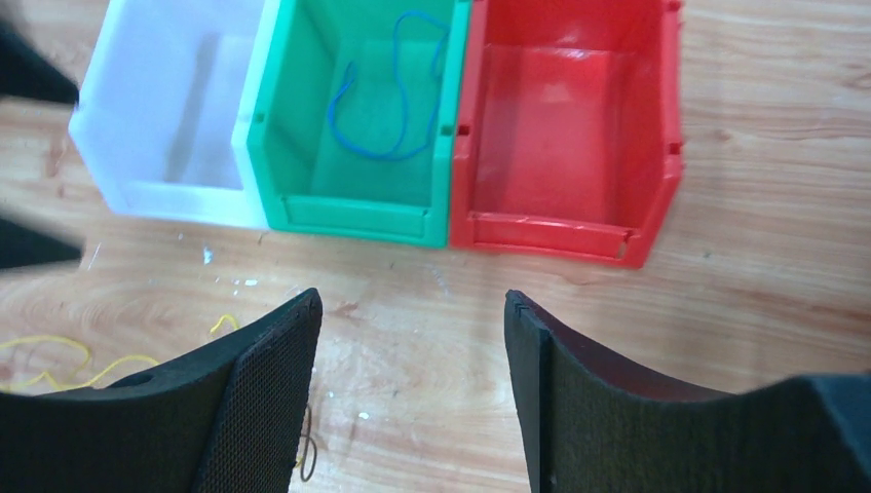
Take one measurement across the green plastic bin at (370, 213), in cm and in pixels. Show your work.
Real span ≈ 12.0 cm
Edge pixels: (256, 103), (455, 124)
Apparent span = √((455 − 256)² + (124 − 103)²) = 200 px
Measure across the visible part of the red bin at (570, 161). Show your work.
Real span ≈ 12.0 cm
Edge pixels: (457, 126), (680, 135)
Apparent span = √((680 − 457)² + (135 − 126)²) = 223 px
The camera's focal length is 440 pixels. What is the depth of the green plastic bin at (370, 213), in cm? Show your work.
Depth = focal length × real span ÷ apparent span = 440 × 12.0 ÷ 200 = 26.4 cm
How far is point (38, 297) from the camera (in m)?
0.337
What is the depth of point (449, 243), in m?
0.281
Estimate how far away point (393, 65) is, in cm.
34.7
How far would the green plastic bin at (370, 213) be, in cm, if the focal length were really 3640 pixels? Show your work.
Depth = focal length × real span ÷ apparent span = 3640 × 12.0 ÷ 200 = 218.4 cm
